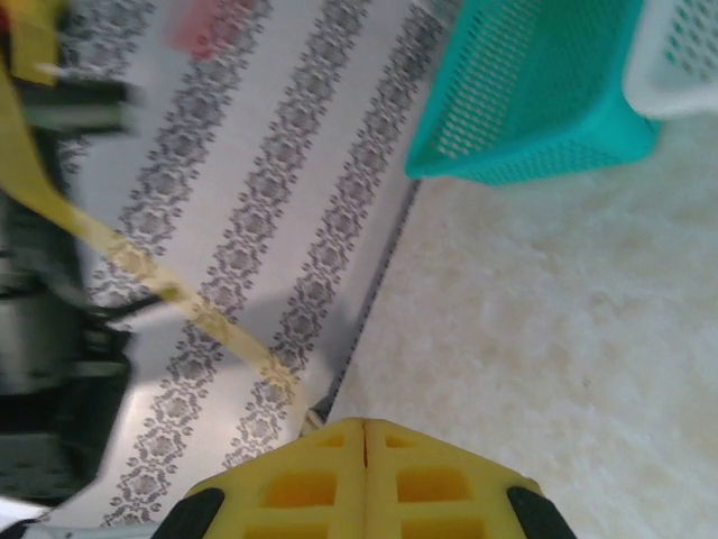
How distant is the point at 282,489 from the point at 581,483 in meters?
0.32

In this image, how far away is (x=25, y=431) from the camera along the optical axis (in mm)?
190

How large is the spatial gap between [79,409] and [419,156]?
0.41 meters

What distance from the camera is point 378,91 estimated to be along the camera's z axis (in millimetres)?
738

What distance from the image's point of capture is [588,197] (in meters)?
0.40

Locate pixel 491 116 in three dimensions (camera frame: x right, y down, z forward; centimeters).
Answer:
(16.1, -19.2, 53.4)

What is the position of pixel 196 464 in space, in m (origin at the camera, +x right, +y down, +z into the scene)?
(-0.248, 0.290, 0.670)

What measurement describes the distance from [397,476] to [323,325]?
0.67m

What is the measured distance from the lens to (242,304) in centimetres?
67.8

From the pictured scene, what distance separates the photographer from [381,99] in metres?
0.74

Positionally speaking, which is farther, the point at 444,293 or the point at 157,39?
the point at 157,39

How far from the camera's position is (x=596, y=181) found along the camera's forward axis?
400 millimetres

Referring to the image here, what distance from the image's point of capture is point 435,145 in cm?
51.4

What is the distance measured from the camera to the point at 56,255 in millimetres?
175

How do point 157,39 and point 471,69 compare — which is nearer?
point 471,69

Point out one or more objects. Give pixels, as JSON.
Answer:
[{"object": "yellow cable", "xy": [168, 294]}]

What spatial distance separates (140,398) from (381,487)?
2.181ft

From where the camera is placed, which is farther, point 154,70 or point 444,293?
point 154,70
